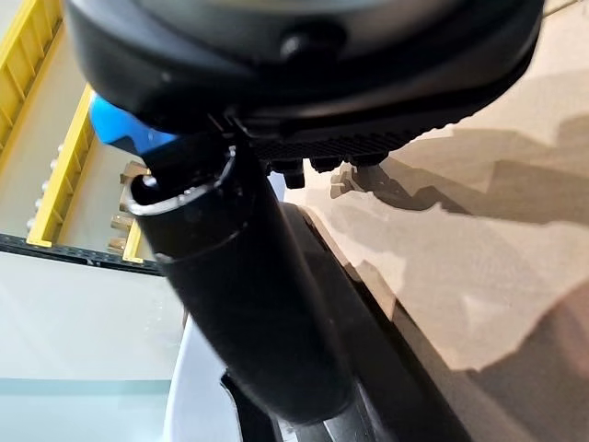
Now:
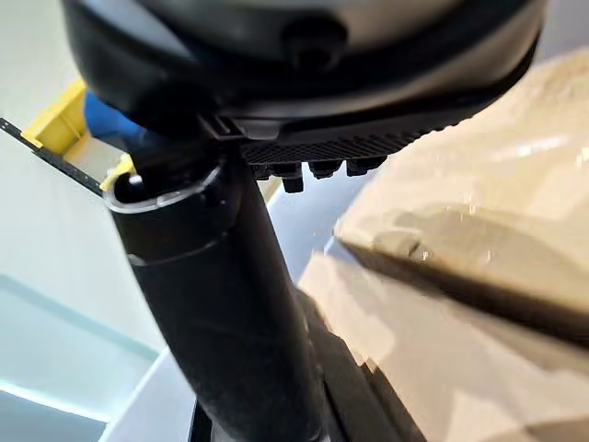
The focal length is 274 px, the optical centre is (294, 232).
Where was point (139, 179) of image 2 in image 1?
on the gripper
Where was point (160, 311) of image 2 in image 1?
on the gripper
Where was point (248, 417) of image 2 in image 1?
on the gripper
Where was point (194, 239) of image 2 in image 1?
on the gripper
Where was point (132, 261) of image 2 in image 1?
on the gripper
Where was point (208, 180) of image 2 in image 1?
moved
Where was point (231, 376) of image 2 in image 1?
on the gripper
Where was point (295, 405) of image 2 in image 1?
on the gripper
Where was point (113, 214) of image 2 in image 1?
moved
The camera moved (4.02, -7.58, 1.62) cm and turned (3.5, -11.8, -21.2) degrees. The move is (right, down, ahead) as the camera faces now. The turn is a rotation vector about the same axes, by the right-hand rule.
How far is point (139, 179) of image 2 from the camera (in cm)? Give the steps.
Same point in image 1: it moves with the camera, so can't triangulate
Depth ≈ 5.6 cm
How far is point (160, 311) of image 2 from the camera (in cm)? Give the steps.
Same point in image 1: it moves with the camera, so can't triangulate
Depth ≈ 5.8 cm
